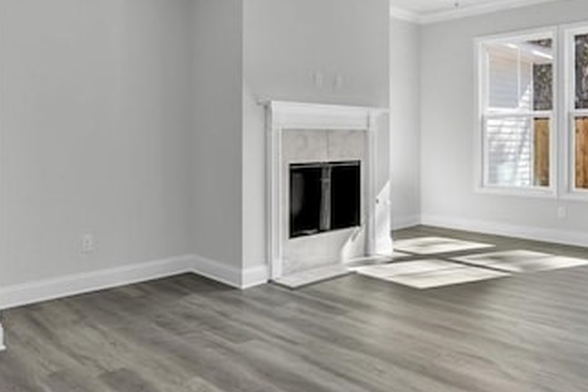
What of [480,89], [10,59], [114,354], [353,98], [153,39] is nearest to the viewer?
[114,354]

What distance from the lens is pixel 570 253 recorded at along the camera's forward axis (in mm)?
5931

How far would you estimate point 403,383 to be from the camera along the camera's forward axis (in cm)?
291

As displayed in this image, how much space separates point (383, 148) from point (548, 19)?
2.41 m

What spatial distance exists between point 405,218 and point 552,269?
2.45 meters

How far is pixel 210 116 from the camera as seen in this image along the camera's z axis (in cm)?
481

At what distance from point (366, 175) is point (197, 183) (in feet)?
5.45

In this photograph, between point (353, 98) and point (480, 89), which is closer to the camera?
point (353, 98)

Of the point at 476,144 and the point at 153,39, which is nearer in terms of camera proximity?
the point at 153,39

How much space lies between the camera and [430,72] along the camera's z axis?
24.4ft

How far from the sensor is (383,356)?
128 inches

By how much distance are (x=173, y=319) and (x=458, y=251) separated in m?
3.23

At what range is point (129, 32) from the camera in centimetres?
455

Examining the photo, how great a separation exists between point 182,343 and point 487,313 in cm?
197

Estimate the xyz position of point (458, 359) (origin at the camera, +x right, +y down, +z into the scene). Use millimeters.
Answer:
(867, 846, 3188)

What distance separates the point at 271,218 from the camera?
4.79 m

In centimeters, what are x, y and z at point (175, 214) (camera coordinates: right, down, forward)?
(-98, 14, 497)

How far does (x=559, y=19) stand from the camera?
6219 millimetres

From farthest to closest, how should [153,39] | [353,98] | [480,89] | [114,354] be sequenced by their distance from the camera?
[480,89]
[353,98]
[153,39]
[114,354]

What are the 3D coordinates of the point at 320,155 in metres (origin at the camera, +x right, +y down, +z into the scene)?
(0.24, -0.37, 5.21)

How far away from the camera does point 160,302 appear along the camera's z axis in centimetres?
421

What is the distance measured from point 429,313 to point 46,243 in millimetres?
2695
